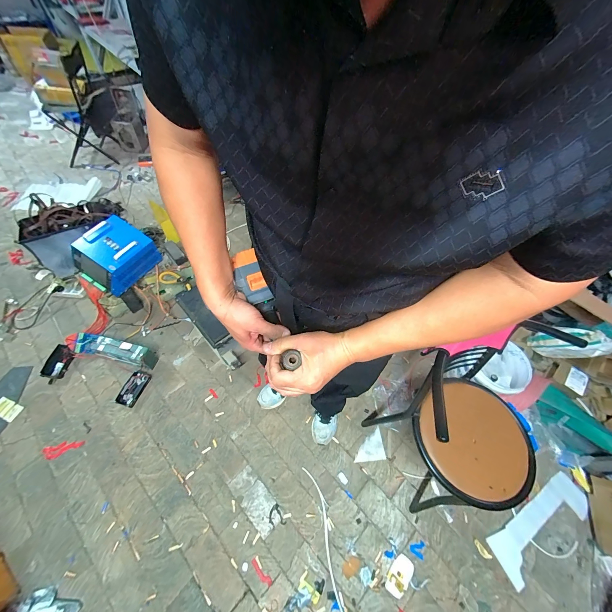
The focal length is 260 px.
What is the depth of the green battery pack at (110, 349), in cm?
124.8
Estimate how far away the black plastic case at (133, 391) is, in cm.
120.5
